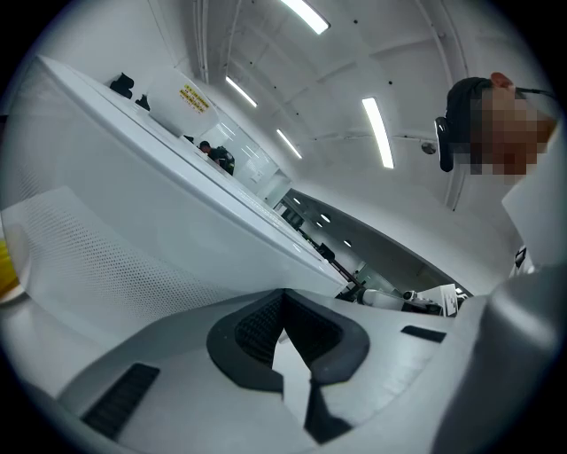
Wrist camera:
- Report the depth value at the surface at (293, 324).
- roughly 8.9 cm
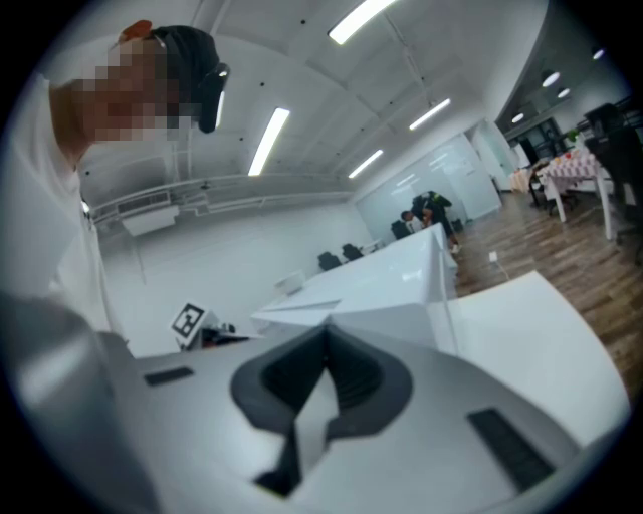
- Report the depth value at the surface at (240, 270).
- roughly 286.0 cm
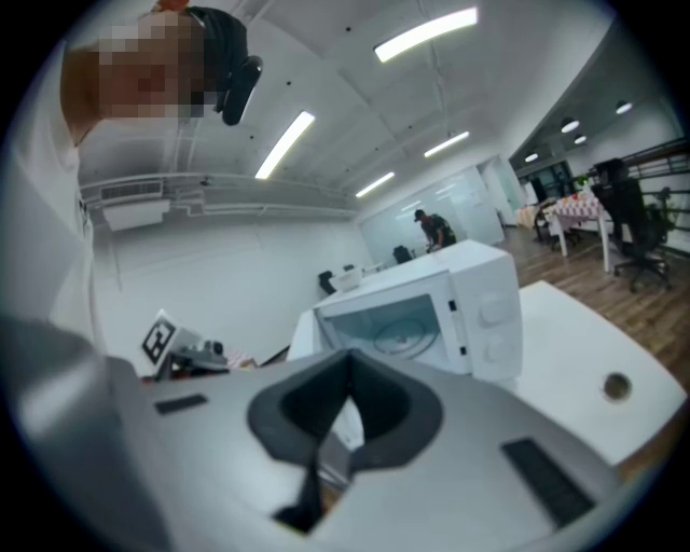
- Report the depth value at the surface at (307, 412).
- roughly 6.4 cm
